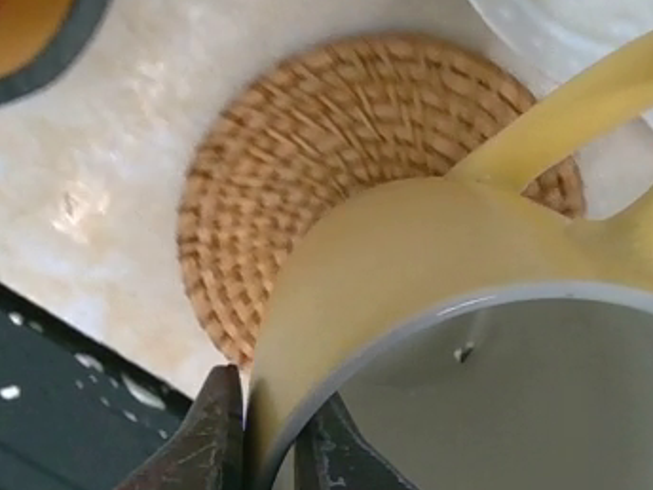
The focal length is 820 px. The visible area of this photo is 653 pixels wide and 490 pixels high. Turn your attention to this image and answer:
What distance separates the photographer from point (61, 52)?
0.20 m

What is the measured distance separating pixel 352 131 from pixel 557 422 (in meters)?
0.09

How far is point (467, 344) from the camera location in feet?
0.62

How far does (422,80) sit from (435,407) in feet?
0.26

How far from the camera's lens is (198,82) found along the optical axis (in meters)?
0.21

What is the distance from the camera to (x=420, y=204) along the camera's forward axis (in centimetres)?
14.9

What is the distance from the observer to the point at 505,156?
0.16 metres

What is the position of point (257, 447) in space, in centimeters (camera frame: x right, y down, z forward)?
(-0.9, 2.7, 10.8)

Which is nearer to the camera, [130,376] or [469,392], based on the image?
[469,392]

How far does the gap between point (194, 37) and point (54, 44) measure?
35mm

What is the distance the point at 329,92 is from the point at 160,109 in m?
0.04

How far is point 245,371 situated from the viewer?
0.23 metres

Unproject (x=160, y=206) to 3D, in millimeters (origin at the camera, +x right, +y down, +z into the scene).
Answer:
(-45, -10, 220)

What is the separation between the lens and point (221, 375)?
13.5cm

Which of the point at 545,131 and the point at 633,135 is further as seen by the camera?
the point at 633,135

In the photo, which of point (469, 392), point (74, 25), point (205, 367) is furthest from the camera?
point (205, 367)

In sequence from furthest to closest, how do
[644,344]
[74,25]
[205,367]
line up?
[205,367]
[74,25]
[644,344]

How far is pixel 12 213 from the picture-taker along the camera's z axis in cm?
22.0

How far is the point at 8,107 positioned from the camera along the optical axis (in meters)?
0.21

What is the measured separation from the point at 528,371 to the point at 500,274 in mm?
77

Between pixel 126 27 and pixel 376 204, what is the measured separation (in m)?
0.08

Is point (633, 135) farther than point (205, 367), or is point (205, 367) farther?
point (205, 367)

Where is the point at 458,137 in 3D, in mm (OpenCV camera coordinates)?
(33, -27, 209)
